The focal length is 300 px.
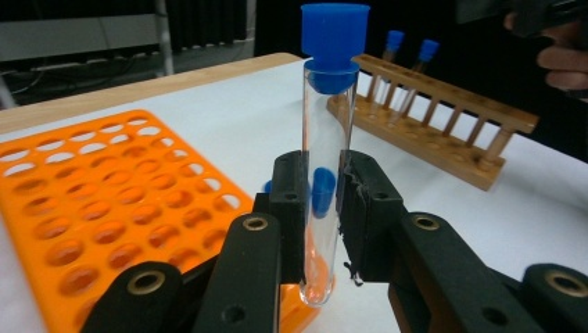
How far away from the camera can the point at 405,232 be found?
0.069 meters

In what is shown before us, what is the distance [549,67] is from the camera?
28.1cm

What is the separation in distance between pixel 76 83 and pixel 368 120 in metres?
1.842

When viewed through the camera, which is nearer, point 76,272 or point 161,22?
point 76,272

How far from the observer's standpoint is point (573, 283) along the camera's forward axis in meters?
0.057

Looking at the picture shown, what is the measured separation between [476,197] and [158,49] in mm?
2234

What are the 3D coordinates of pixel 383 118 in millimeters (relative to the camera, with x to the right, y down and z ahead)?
(123, -67, 415)

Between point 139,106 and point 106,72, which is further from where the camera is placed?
point 106,72

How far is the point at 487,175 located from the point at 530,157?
0.451ft

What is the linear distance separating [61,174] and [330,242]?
0.212 meters

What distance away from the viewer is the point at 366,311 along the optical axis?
21.0 cm

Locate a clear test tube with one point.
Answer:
[323, 172]

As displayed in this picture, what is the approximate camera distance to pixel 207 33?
2296 millimetres

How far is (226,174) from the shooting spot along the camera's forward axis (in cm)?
30.5

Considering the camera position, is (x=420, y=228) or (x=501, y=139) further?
(x=501, y=139)

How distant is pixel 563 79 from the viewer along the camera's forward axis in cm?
27.5

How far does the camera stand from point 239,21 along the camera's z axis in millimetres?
2443

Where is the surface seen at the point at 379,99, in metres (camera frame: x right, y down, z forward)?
(0.139, -0.111, 0.492)
